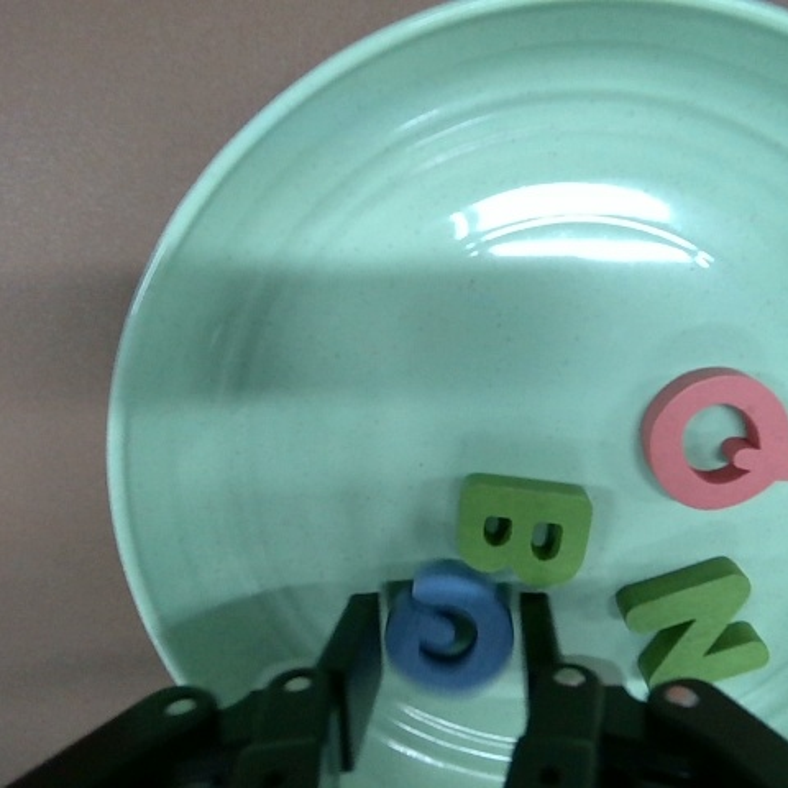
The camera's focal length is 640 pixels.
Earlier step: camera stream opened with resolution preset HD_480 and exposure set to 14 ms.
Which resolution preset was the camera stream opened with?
HD_480
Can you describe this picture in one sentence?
A black two-fingered gripper reaches over a pale green plate that holds several coloured letter shapes, on a brownish surface.
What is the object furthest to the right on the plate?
It is a pink letter Q.
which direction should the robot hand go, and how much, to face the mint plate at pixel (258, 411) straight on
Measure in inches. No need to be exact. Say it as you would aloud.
two inches left, two inches up
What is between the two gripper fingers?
A blue letter-shaped piece
